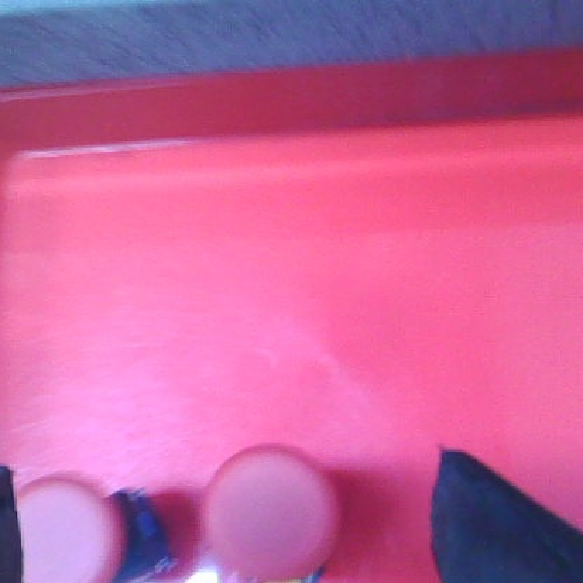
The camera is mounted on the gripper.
How far left or right of the fingertips is the red tray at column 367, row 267, in inches? Answer: Right: 2.2 inches
camera to the red tray distance pls
(Unit: inches) Answer: 11.2 inches
